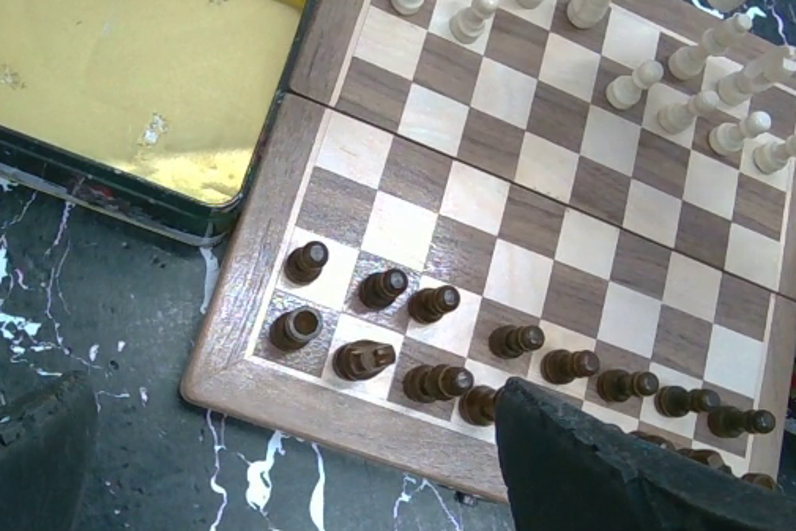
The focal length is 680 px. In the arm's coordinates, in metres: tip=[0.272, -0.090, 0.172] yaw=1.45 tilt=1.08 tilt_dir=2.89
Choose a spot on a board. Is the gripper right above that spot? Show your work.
Board: pixel (531, 227)
Spot straight below the gripper: (220, 413)
Error right in the picture ≈ 0.145 m
Error up in the picture ≈ 0.088 m
Picture right, in the arm's axes = (cos(yaw), sin(yaw)) = (cos(1.45), sin(1.45)) = (0.121, 0.993)
Picture up, in the arm's axes = (-sin(yaw), cos(yaw)) = (-0.993, 0.121)
Move = error right * picture right + error up * picture up = 0.145 * (0.121, 0.993) + 0.088 * (-0.993, 0.121) = (-0.070, 0.155) m
Target = tip + move = (0.272, -0.090) + (-0.070, 0.155) = (0.202, 0.065) m
Distance to move = sqrt((-0.070)^2 + 0.155^2) = 0.170 m
Lined up (within 0.02 m)? 0.170 >= 0.02, so no
